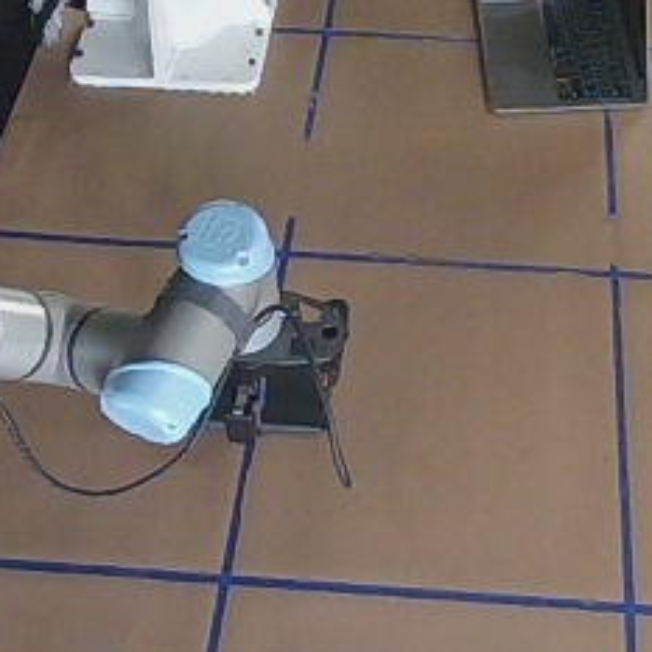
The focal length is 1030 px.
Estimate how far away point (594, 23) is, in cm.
148.4
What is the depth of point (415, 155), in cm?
134.7
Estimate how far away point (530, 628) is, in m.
0.996
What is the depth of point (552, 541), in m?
1.044
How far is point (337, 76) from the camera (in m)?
1.428
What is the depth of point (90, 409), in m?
1.132
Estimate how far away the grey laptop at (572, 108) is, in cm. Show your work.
Edges: (496, 113), (647, 104)
Real size ≈ 20.5 cm
Size in pixels = √((647 - 496)² + (113 - 104)²) = 151 px
Depth = focal length · real size / size in pixels = 1030 · 20.5 / 151 = 139.8 cm
